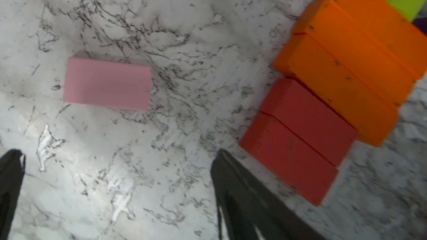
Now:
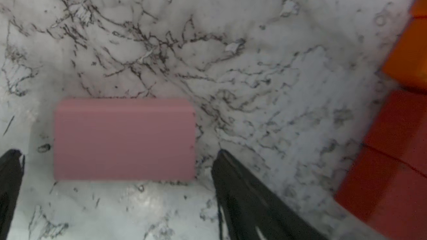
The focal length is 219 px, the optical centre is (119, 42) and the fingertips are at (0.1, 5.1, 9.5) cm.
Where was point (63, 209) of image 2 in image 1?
[63, 129]
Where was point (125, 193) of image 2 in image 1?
[104, 123]
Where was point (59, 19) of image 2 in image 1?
[75, 7]
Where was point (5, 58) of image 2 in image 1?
[39, 27]
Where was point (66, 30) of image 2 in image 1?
[79, 15]
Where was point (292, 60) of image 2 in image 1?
[217, 51]
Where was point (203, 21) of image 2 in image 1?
[164, 20]
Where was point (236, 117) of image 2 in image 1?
[179, 83]
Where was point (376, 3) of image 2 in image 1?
[271, 23]
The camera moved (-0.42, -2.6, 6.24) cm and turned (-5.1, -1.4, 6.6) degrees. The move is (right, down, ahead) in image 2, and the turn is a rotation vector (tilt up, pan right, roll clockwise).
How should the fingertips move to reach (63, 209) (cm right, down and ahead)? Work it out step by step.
Match in image 1: (63, 129)
Lens distortion: small
Without the rotation = (63, 129) rotated by (5.1, 1.4, -6.6) degrees = (79, 112)
Parallax in y = 112 - 209 = -97 px
Pixels from centre = 112 - 42 = 70 px
Depth = (focal length * move down - pixels from centre * move ahead) / parallax = (219 * (-2.6) - 70 * 6.24) / (-97) = (-569.4 - 436.8) / (-97) = -1006.2 / (-97) = 10.4 cm
Right of the camera: about -2.7 cm
Down from the camera: about 7.4 cm
From the fingertips = (right, down, depth) - fingertips = (-2.7, 7.4, 10.4) - (0.1, 5.1, 9.5) = (-2.8, 2.3, 0.9) cm
Is that point where the fingertips would close? no
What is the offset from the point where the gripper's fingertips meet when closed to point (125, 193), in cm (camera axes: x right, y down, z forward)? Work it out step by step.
Match in image 1: (104, 123)
Lens distortion: small
Without the rotation = (104, 123) rotated by (5.1, 1.4, -6.6) degrees = (118, 102)
Parallax in y = 102 - 193 = -91 px
Pixels from centre = 102 - 42 = 60 px
Depth = (focal length * move down - pixels from centre * move ahead) / parallax = (219 * (-2.6) - 60 * 6.24) / (-91) = (-569.4 - 374.4) / (-91) = -943.8 / (-91) = 10.4 cm
Right of the camera: about 0.3 cm
Down from the camera: about 6.7 cm
From the fingertips = (right, down, depth) - fingertips = (0.3, 6.7, 10.4) - (0.1, 5.1, 9.5) = (0.2, 1.6, 0.9) cm
Is that point where the fingertips would close? no
